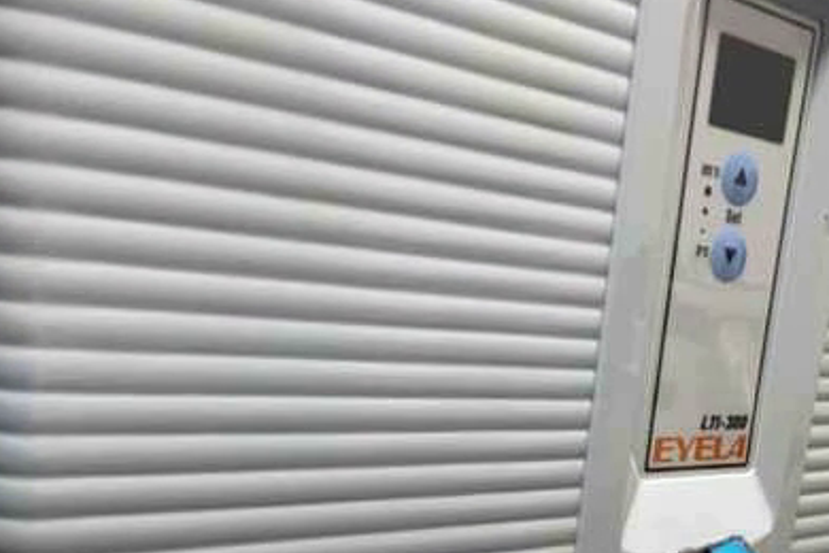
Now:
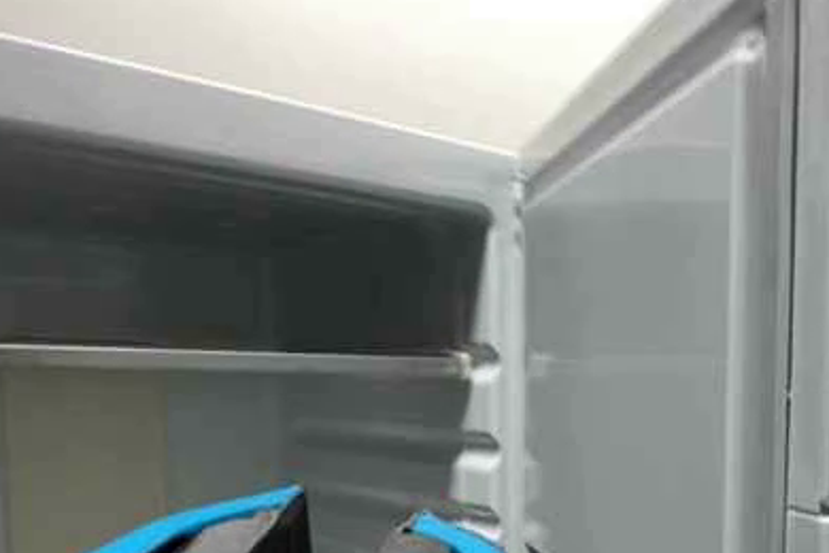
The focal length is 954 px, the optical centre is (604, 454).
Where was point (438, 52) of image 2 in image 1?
out of view
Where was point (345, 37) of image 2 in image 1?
out of view
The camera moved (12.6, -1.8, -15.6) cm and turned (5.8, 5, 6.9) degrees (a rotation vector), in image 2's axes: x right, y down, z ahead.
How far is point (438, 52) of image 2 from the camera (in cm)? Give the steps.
Same point in image 1: out of view, so can't triangulate
Depth by eye ≈ 71.2 cm
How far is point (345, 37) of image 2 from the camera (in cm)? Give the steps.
Same point in image 1: out of view, so can't triangulate
Depth by eye ≈ 68.8 cm
